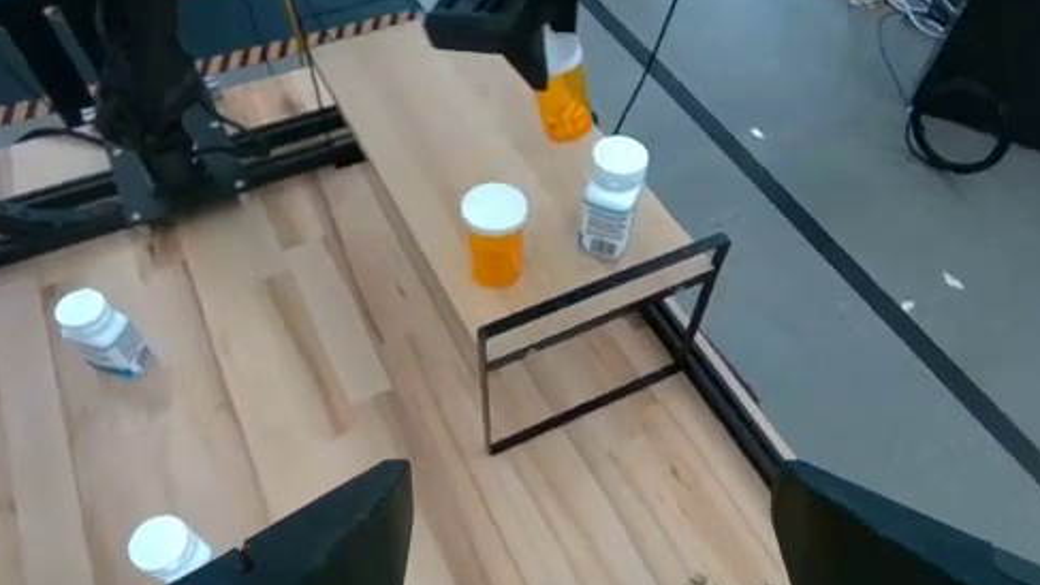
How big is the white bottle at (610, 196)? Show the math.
Physical size ≈ 8.9 cm
Edge pixels: (596, 255), (625, 137)
Apparent size = √((625 − 596)² + (255 − 137)²) = 122 px
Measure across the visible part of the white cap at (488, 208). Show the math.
Physical size ≈ 4.4 cm
Edge pixels: (462, 208), (526, 208)
Apparent size = 526 − 462 = 64 px
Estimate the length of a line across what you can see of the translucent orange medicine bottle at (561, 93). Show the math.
Physical size ≈ 7.9 cm
Edge pixels: (552, 30), (569, 140)
Apparent size = √((569 − 552)² + (140 − 30)²) = 111 px
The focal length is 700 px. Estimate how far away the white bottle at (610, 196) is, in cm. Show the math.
Depth = focal length × physical size ÷ apparent size = 700 × 8.9 ÷ 122 = 51.1 cm
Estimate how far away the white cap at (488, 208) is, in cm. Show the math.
Depth = focal length × physical size ÷ apparent size = 700 × 4.4 ÷ 64 = 48.1 cm
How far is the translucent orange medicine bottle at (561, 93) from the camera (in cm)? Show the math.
Depth = focal length × physical size ÷ apparent size = 700 × 7.9 ÷ 111 = 49.8 cm
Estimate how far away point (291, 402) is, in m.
0.628
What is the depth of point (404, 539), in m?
0.102
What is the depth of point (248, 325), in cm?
67.0
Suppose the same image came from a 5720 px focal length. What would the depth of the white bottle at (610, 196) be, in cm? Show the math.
Depth = focal length × physical size ÷ apparent size = 5720 × 8.9 ÷ 122 = 417.3 cm
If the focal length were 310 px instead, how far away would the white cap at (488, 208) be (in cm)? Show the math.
Depth = focal length × physical size ÷ apparent size = 310 × 4.4 ÷ 64 = 21.3 cm
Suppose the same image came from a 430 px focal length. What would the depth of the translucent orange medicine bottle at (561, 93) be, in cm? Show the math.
Depth = focal length × physical size ÷ apparent size = 430 × 7.9 ÷ 111 = 30.6 cm
